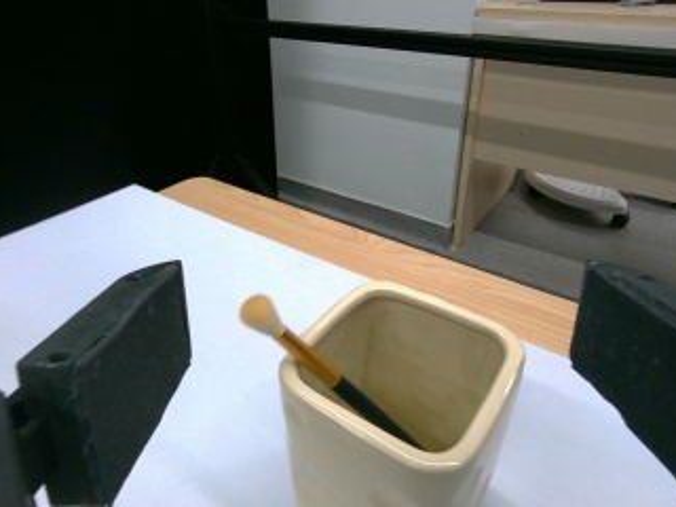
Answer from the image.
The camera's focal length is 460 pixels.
Prompt: At which pixel can you see the cup, and how far away, in centimetres?
Response: (402, 406), 25.1 centimetres

Prompt: small brush visible? (yes/no)
Response: yes

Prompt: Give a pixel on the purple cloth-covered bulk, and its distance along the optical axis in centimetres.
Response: I'd need a view that shows the purple cloth-covered bulk, and this one doesn't.

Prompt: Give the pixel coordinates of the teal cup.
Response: I can't answer that: there isn't a teal cup in the photo.

